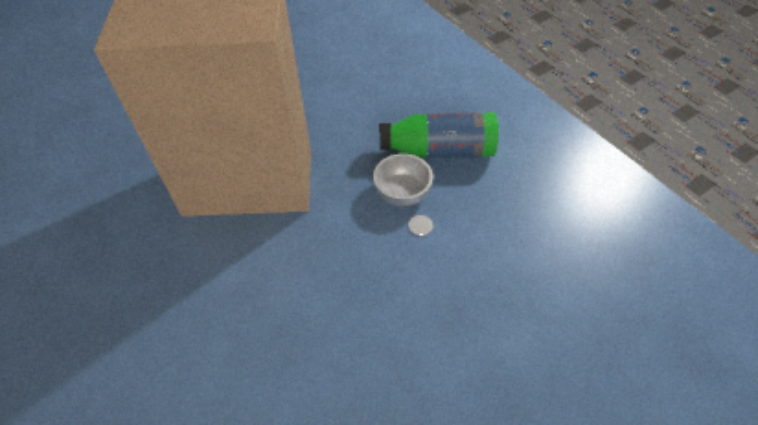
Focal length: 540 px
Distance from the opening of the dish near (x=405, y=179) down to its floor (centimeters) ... 2.2
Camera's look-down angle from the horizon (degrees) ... 53
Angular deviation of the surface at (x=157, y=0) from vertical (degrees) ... 90
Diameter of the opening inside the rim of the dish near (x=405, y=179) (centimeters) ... 5.7
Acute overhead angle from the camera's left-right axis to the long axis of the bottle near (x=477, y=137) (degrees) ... 1
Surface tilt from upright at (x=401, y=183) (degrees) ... 88
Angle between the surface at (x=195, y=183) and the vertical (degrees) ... 0
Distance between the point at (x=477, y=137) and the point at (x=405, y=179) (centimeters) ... 9.1
